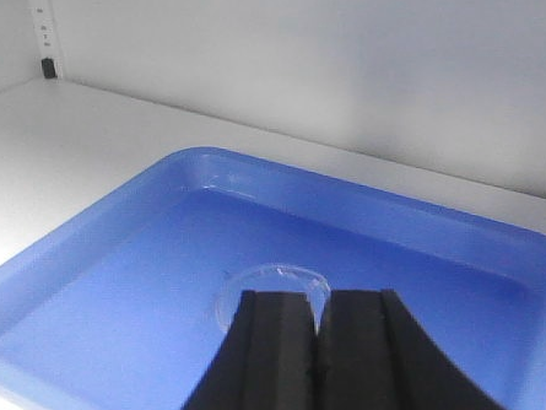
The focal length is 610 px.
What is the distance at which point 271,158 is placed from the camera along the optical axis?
1.863 feet

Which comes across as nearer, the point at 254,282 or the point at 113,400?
the point at 113,400

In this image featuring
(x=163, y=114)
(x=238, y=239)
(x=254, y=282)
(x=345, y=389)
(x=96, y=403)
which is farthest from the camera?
(x=163, y=114)

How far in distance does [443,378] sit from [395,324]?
1.7cm

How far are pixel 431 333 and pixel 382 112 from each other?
0.785 ft

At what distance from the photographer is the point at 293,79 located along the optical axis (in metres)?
0.583

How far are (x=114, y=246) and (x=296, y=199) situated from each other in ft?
0.461

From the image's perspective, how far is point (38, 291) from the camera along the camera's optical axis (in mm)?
408

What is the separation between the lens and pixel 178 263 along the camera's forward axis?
1.452ft

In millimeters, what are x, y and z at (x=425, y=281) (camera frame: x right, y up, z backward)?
(105, -53, -416)

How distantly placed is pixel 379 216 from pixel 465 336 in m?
0.114

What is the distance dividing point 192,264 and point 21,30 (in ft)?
1.456

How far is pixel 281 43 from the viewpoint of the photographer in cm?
57.1

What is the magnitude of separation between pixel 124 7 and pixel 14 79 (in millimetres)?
182

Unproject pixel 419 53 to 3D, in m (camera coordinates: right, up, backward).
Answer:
(0.124, 0.130, -0.507)

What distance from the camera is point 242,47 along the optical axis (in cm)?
59.6

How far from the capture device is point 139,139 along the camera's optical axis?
607 mm

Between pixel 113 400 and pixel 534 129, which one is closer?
pixel 113 400

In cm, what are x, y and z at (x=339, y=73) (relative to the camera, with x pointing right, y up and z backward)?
(6.1, 12.2, -55.5)

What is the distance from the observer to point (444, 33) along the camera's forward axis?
48.9cm

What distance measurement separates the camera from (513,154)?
0.509m

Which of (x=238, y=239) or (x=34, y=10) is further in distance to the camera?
(x=34, y=10)

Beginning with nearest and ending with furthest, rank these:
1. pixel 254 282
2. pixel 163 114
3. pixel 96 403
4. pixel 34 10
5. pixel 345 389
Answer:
pixel 345 389, pixel 96 403, pixel 254 282, pixel 163 114, pixel 34 10
